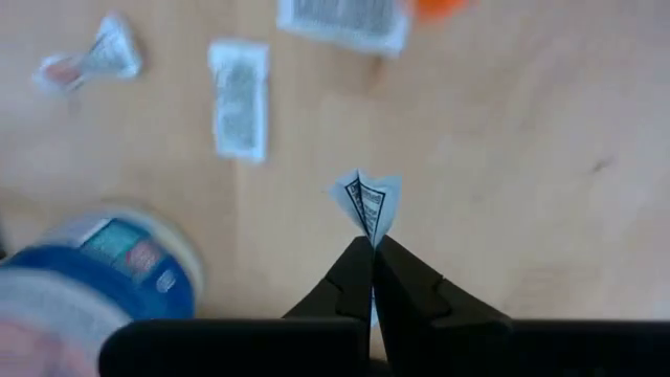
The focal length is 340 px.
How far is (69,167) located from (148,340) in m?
0.239

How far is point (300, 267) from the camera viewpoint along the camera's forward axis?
0.769ft

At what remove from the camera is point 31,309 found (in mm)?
155

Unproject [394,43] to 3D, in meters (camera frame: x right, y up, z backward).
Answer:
(0.027, 0.069, -0.158)

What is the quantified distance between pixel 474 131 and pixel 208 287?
0.213m

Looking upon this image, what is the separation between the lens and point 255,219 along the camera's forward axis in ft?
0.717

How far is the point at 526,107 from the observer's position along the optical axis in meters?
0.165

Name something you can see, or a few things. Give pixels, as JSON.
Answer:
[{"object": "packet", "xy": [365, 201]}]

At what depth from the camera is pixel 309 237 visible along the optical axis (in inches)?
8.69

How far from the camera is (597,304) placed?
0.220 meters

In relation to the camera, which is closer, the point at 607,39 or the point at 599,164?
the point at 607,39

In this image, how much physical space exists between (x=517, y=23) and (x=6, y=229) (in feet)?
1.174

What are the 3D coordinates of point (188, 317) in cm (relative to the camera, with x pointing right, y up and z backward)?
(-9.1, -7.9, -20.8)

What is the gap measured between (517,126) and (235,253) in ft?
0.626

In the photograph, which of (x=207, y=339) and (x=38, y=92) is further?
(x=38, y=92)

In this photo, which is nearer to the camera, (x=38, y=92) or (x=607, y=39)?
(x=607, y=39)

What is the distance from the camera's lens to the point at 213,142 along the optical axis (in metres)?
0.196

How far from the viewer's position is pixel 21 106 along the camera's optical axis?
0.653 feet
